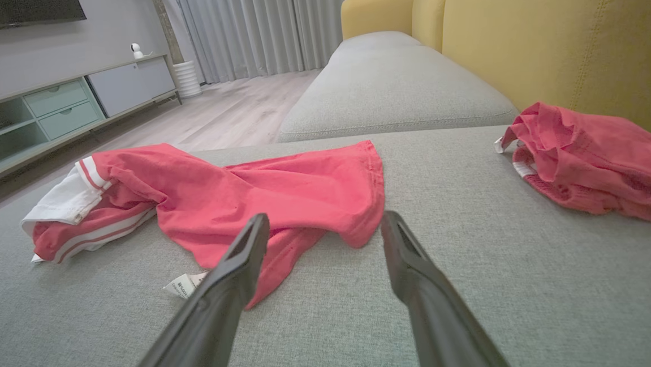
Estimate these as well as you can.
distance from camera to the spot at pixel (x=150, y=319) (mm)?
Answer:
197 mm.
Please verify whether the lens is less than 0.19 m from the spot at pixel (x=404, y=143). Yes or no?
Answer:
No.
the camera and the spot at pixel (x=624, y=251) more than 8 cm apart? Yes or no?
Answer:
Yes.
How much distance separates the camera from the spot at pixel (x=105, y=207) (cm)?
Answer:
27.6 cm.
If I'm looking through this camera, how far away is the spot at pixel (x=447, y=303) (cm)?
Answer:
6.6 cm.
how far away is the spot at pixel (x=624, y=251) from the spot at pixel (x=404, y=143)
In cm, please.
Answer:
25.0 cm.
